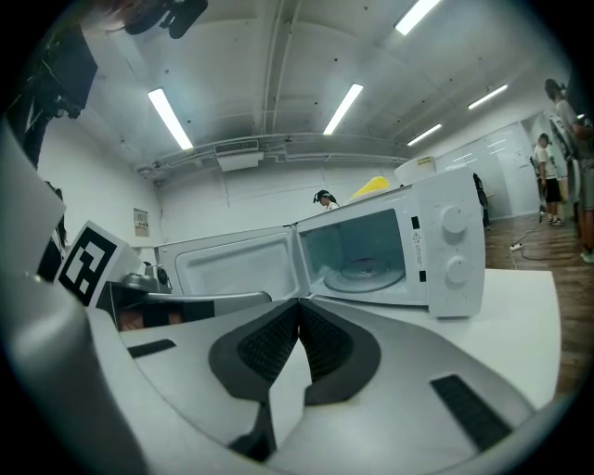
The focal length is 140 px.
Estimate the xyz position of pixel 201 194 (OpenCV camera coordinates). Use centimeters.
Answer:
(-232.1, -93.2, 290.2)

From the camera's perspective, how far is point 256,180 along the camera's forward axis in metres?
3.241

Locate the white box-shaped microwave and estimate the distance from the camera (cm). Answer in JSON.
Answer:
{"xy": [391, 256], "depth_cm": 46.4}

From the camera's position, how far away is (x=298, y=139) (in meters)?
2.734

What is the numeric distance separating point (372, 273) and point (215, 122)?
129.70 inches

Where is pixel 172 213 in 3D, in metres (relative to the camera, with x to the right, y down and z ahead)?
(-3.064, -0.469, 2.690)

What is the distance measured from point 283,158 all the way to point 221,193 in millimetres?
1705

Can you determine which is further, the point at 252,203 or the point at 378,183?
the point at 252,203

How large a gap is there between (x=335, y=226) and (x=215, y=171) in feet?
11.768

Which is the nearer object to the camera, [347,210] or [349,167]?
[347,210]

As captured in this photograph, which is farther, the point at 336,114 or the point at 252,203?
the point at 252,203

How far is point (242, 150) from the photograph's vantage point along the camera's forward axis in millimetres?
2543

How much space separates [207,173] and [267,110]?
204.1 centimetres

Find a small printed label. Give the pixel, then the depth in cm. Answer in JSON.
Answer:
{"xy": [419, 242], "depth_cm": 20.5}

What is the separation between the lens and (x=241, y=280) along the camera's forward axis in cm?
29.8

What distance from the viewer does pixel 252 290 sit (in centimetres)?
31.2

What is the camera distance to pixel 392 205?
0.758 feet

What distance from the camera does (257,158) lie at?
2.841 metres

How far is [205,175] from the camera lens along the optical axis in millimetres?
2923
